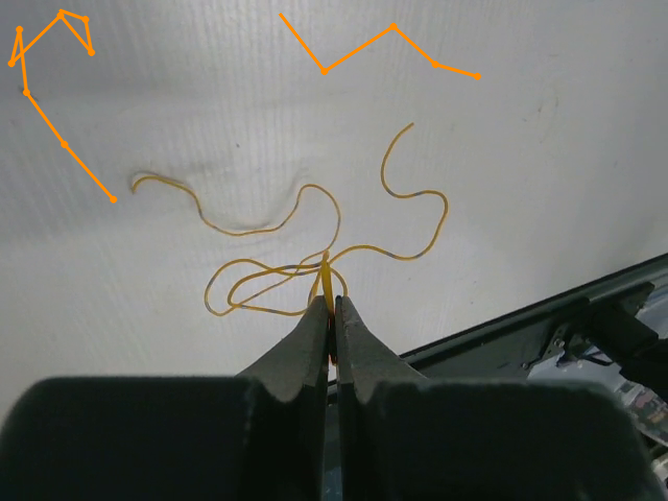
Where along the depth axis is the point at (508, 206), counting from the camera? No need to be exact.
340 mm
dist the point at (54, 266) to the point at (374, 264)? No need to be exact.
200 mm
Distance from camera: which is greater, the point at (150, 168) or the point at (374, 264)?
the point at (374, 264)
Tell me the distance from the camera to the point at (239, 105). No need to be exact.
198 mm
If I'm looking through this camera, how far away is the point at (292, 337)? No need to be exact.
102 mm
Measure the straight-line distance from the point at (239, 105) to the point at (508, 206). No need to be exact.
239 mm
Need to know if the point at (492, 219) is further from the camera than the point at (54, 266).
yes
